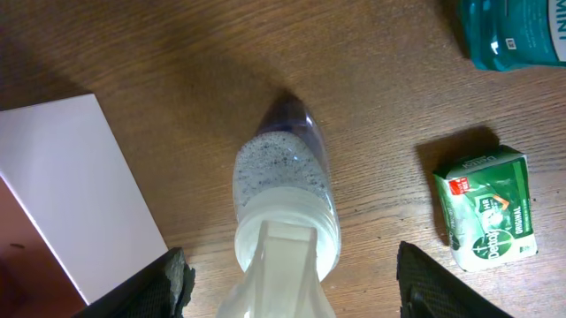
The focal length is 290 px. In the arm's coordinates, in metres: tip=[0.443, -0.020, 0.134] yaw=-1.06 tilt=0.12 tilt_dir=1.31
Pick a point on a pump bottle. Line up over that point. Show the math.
Pump bottle: at (283, 177)
Where the gripper would land: (296, 142)
Offset right in the picture ≈ -0.002 m
Offset up in the picture ≈ 0.016 m, after correcting for the viewing angle (in raw pixels, the point is below the landing spot)
Picture right, in the arm's axes = (cos(yaw), sin(yaw)) = (cos(-1.06), sin(-1.06)) = (0.489, -0.872)
Picture up, in the arm's axes = (-sin(yaw), cos(yaw)) = (0.872, 0.489)
Move = offset right · picture right + offset up · picture up = -0.002 · (0.489, -0.872) + 0.016 · (0.872, 0.489) = (0.013, 0.010) m
New position = tip + move = (0.443, -0.020) + (0.013, 0.010) = (0.456, -0.010) m
Length of the move = √(0.013² + 0.010²) = 0.016 m
Lined up before moving (within 0.02 m)? 0.016 < 0.02, so yes
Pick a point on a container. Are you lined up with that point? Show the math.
Container: at (72, 185)
Where the gripper would land: (296, 142)
Offset right in the picture ≈ -0.147 m
Offset up in the picture ≈ -0.017 m
Picture right, in the arm's axes = (cos(yaw), sin(yaw)) = (cos(-1.06), sin(-1.06)) = (0.489, -0.872)
Picture up, in the arm's axes = (-sin(yaw), cos(yaw)) = (0.872, 0.489)
Move = offset right · picture right + offset up · picture up = -0.147 · (0.489, -0.872) + (-0.017) · (0.872, 0.489) = (-0.087, 0.120) m
New position = tip + move = (0.443, -0.020) + (-0.087, 0.120) = (0.356, 0.100) m
Length of the move = √((-0.087)² + 0.120²) = 0.148 m
Lined up (within 0.02 m)? 0.148 ≥ 0.02, so no
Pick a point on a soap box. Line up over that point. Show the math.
Soap box: at (486, 208)
Where the gripper would land: (296, 142)
Offset right in the picture ≈ 0.134 m
Offset up in the picture ≈ -0.034 m
Picture right, in the arm's axes = (cos(yaw), sin(yaw)) = (cos(-1.06), sin(-1.06)) = (0.489, -0.872)
Picture up, in the arm's axes = (-sin(yaw), cos(yaw)) = (0.872, 0.489)
Move = offset right · picture right + offset up · picture up = 0.134 · (0.489, -0.872) + (-0.034) · (0.872, 0.489) = (0.036, -0.133) m
New position = tip + move = (0.443, -0.020) + (0.036, -0.133) = (0.479, -0.153) m
Length of the move = √(0.036² + (-0.133)²) = 0.138 m
Lined up before moving (within 0.02 m)? 0.138 ≥ 0.02, so no
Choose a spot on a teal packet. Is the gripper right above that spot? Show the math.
Teal packet: at (518, 32)
Where the gripper would land: (296, 142)
Offset right in the picture ≈ 0.109 m
Offset up in the picture ≈ 0.076 m
Picture right, in the arm's axes = (cos(yaw), sin(yaw)) = (cos(-1.06), sin(-1.06)) = (0.489, -0.872)
Picture up, in the arm's axes = (-sin(yaw), cos(yaw)) = (0.872, 0.489)
Move = offset right · picture right + offset up · picture up = 0.109 · (0.489, -0.872) + 0.076 · (0.872, 0.489) = (0.120, -0.058) m
New position = tip + move = (0.443, -0.020) + (0.120, -0.058) = (0.563, -0.078) m
Length of the move = √(0.120² + (-0.058)²) = 0.133 m
Lined up (within 0.02 m)? 0.133 ≥ 0.02, so no
